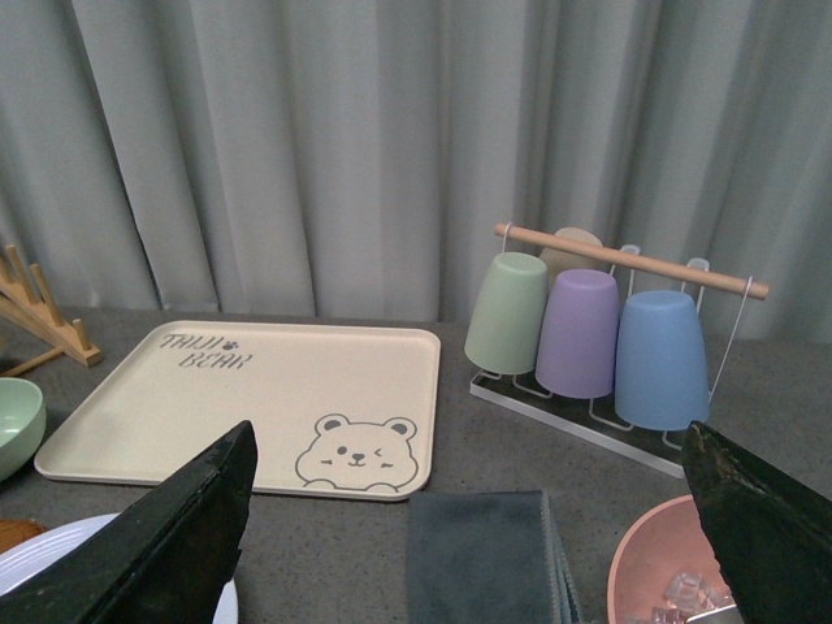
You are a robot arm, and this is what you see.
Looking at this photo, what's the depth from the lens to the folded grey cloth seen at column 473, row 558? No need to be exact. 39 centimetres
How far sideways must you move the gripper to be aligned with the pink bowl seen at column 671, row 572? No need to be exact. 16 centimetres to the right
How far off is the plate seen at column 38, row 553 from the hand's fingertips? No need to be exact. 43 centimetres
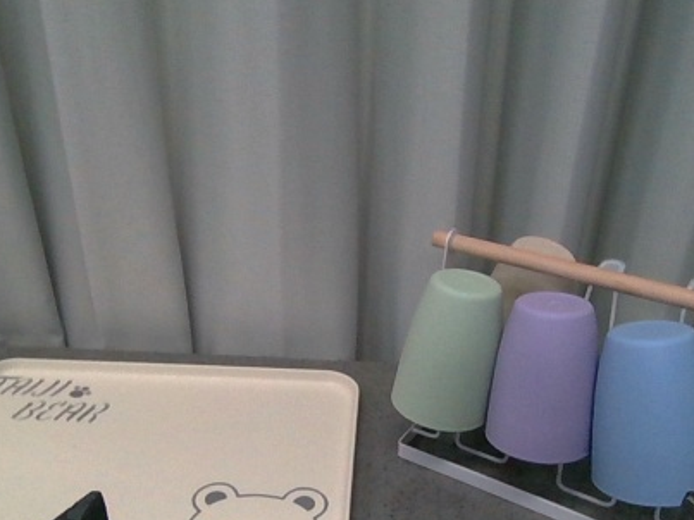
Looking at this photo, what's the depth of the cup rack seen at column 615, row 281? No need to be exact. 48 centimetres
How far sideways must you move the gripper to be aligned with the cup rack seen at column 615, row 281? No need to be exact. 19 centimetres to the right
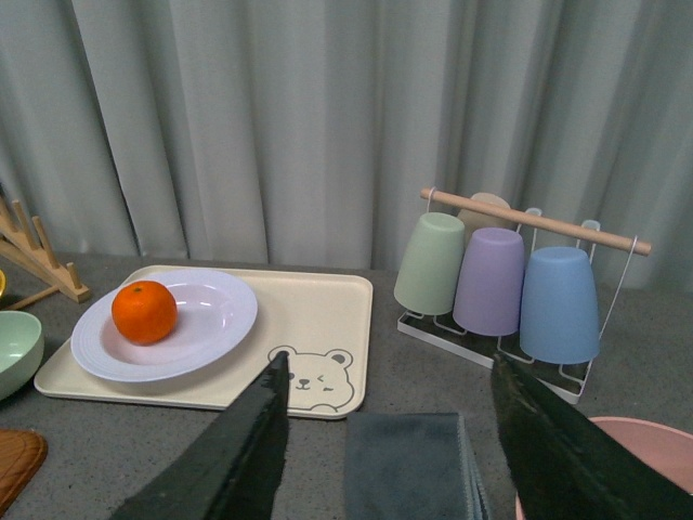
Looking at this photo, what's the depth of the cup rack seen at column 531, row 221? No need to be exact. 48 centimetres
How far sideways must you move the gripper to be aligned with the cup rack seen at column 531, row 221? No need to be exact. 20 centimetres to the right
